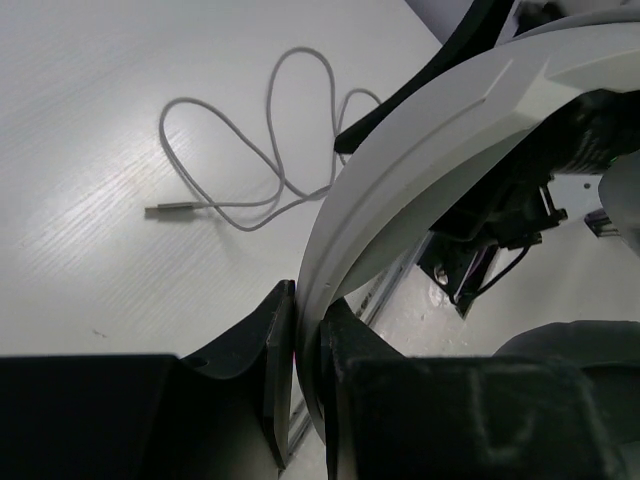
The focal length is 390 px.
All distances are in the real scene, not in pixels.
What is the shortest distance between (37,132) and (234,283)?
0.230 m

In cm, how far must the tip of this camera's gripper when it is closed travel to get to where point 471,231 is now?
12.0

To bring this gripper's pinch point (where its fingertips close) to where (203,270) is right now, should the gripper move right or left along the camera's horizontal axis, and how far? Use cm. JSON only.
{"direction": "left", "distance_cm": 11.6}

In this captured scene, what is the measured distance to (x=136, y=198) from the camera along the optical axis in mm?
384

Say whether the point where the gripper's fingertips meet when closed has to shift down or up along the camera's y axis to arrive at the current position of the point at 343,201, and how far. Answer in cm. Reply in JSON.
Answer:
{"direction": "up", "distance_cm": 2.7}

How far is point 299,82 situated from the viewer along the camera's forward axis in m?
0.512

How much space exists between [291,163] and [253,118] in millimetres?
69

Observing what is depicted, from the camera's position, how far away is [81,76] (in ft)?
1.272

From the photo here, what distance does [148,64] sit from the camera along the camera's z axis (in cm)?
42.3

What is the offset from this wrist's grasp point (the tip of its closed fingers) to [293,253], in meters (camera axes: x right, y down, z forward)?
(-0.028, -0.007, 0.300)

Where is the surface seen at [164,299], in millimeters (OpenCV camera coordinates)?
(-152, 52, 375)

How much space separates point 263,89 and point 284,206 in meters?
0.153

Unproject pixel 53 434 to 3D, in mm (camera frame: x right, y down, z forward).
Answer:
(-21, 15, 31)

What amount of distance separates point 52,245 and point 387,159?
359 millimetres

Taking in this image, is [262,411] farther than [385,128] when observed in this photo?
No

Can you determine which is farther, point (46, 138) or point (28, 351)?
point (46, 138)

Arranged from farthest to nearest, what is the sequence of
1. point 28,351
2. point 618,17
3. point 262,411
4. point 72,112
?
point 72,112 → point 28,351 → point 618,17 → point 262,411

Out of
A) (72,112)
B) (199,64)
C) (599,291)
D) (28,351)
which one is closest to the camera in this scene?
(28,351)

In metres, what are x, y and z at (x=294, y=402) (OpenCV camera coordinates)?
(-0.009, 0.047, 0.117)

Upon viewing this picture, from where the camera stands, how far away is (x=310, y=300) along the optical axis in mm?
105

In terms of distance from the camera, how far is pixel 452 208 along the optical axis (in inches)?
8.75

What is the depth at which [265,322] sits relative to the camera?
0.099 meters

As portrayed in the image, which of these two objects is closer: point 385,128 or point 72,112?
point 385,128

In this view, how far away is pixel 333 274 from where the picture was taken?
99 millimetres

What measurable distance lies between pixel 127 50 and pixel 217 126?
12.0cm

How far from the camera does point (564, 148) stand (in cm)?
17.2

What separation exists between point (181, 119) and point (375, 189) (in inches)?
15.54
